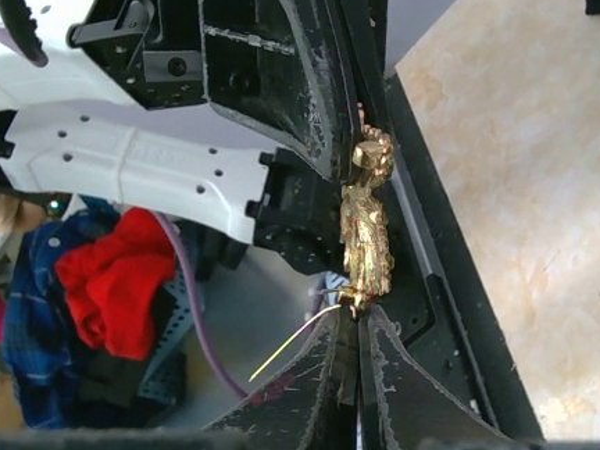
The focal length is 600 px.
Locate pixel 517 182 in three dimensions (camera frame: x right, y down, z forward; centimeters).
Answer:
(17.9, -3.5, 47.7)

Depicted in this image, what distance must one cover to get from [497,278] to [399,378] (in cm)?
38.8

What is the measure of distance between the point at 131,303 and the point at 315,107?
61.7cm

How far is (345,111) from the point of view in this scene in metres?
0.129

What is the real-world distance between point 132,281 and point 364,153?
63.1 centimetres

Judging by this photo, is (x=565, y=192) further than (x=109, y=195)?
No

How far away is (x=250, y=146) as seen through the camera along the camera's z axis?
848 millimetres

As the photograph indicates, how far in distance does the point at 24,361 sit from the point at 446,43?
64.1 cm

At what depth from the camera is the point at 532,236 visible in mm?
441

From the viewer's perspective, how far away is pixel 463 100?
0.576 metres

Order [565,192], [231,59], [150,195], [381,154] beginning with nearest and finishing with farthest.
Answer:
[381,154]
[231,59]
[565,192]
[150,195]

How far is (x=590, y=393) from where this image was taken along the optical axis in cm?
35.6

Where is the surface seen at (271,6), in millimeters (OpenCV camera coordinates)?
(-8, -62, 173)

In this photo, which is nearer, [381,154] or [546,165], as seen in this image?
[381,154]

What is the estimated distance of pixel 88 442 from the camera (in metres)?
0.035

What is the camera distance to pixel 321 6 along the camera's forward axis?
141 millimetres

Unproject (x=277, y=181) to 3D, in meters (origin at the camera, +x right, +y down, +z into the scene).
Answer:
(-0.017, -0.035, 0.486)

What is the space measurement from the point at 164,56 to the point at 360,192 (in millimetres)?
103

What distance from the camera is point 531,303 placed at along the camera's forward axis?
419 mm

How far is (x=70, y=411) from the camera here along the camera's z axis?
822 mm

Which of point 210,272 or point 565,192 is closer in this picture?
point 565,192

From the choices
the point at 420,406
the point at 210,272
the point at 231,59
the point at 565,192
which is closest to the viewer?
the point at 420,406

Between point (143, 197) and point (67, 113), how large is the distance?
0.085 meters
